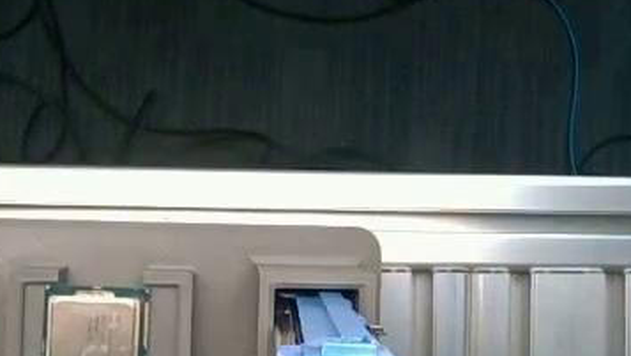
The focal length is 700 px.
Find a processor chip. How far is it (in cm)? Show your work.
Position in the image: (92, 325)
Opposite edges: (45, 337), (144, 341)
Span in the image = sqrt((144 - 45)^2 + (341 - 337)^2) = 99 px
True span ≈ 3.5 cm
Depth = focal length * true span / span in the image = 700 * 3.5 / 99 = 24.7 cm
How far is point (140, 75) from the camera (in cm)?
107.1
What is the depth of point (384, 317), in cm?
27.2
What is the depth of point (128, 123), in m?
1.07
